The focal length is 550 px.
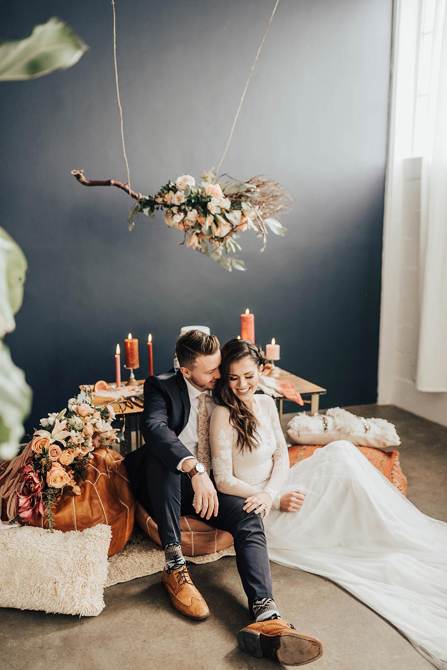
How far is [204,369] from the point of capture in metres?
2.17

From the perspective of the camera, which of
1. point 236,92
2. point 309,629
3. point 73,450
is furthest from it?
point 236,92

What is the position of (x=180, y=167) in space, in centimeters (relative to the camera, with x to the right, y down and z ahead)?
(-26, -103, 338)

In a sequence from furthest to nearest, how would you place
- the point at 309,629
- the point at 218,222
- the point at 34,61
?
the point at 218,222 > the point at 309,629 > the point at 34,61

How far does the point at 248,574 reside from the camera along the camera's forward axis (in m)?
1.78

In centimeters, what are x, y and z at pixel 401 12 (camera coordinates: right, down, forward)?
(120, -217, 370)

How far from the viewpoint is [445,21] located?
3.29 meters

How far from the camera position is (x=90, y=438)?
2.21m

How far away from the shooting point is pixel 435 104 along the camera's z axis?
345 centimetres

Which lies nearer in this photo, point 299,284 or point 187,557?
point 187,557

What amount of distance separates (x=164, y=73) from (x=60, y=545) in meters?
2.66

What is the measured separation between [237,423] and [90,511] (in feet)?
2.13

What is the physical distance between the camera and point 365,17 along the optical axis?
3674 millimetres

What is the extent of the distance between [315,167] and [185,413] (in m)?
2.21

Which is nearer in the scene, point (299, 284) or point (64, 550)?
point (64, 550)

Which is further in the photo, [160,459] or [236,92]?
[236,92]

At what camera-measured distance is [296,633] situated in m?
1.54

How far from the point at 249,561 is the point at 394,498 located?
0.75 metres

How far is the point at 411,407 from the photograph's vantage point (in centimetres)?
397

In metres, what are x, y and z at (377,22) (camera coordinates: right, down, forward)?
(1.03, -2.10, 3.70)

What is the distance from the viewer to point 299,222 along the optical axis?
12.2 feet

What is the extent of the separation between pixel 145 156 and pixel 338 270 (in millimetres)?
1532

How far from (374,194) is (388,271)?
0.56 meters
